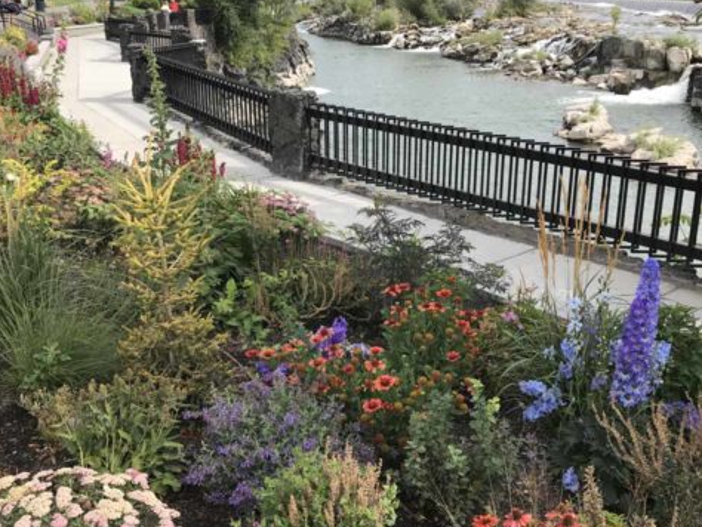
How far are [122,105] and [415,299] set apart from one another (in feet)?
39.3

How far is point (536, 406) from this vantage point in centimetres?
381

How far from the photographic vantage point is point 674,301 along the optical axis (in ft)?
19.5

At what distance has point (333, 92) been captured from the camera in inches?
1412

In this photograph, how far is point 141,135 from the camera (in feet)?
39.8

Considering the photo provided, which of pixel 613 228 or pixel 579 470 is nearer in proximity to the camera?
pixel 579 470

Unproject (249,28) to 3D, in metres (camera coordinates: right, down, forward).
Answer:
(-4.73, -10.95, 36.28)

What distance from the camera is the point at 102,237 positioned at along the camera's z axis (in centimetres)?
635

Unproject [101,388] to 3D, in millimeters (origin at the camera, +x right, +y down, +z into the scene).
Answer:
(-1186, 593, 3792)

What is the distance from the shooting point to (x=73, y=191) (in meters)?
6.90

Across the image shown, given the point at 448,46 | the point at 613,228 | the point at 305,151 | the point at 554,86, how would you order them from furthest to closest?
the point at 448,46, the point at 554,86, the point at 305,151, the point at 613,228

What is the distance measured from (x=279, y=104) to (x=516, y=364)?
22.9 ft

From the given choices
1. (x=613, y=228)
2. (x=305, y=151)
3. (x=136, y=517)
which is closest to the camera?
(x=136, y=517)

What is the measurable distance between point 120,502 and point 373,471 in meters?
0.94

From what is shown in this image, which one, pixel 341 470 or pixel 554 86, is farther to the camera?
pixel 554 86

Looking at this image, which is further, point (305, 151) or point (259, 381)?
point (305, 151)

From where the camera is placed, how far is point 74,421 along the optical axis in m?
3.72

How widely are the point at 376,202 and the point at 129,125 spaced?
8.39 m

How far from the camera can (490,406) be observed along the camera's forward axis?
11.3ft

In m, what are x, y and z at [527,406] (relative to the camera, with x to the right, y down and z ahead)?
(0.94, 0.76, 4.18)

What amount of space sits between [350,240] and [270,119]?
16.0ft

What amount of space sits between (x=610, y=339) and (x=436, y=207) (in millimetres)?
4742

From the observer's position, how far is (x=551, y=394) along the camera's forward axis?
3.80 metres
